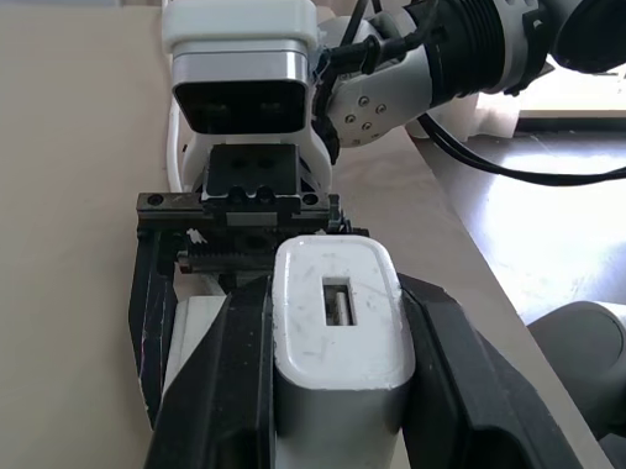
more distant of the surface at (58, 240) / the white charger at pixel (336, 375) = The surface at (58, 240)
3D distance between the white charger at pixel (336, 375) and the surface at (436, 340) = 0.6 inches
farther from camera (the surface at (80, 356) vs the surface at (572, 377)) = The surface at (572, 377)
the surface at (574, 347) z distance from camera = 14.5 inches
distance camera to the surface at (436, 340) = 2.9 inches
measured depth of the surface at (69, 211) = 10.4 inches
the surface at (427, 241) depth (from camera) = 10.4 inches
the surface at (572, 377) → the surface at (427, 241) length = 7.2 inches
